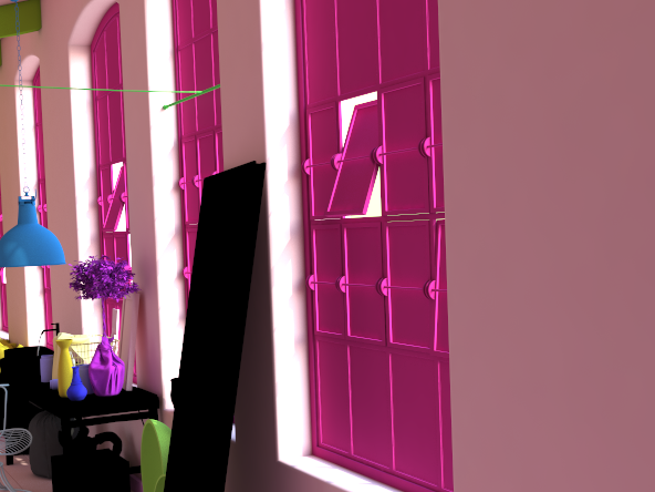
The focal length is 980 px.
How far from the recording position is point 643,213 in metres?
2.81

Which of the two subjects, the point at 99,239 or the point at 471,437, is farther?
the point at 99,239

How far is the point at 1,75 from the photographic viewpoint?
10.9m

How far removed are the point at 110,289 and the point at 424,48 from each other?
3238 mm

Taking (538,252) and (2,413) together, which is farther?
(2,413)

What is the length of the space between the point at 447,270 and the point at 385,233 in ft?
2.56

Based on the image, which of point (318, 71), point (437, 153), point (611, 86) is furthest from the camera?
point (318, 71)

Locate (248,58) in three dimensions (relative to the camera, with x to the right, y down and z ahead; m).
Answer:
(-0.41, -0.96, 5.07)

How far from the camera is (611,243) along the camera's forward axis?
292 cm

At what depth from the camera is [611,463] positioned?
9.67ft

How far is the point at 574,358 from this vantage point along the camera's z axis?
3064 mm

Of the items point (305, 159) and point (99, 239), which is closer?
point (305, 159)

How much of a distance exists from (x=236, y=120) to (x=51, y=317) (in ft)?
18.9

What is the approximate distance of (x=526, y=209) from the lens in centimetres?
324

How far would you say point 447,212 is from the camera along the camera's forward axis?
3.61m

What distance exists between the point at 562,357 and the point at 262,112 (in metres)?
2.36

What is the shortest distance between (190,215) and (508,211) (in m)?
3.52

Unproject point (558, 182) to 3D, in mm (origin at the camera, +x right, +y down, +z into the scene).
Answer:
(713, -196, 3101)

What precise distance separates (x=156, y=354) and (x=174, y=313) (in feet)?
1.00

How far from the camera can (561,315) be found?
10.2 ft

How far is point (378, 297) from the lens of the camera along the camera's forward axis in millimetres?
4461

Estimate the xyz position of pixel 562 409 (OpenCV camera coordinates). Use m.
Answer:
(0.74, 0.51, 3.12)

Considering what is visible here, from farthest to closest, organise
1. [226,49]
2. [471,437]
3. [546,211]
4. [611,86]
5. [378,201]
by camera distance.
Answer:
[378,201]
[226,49]
[471,437]
[546,211]
[611,86]
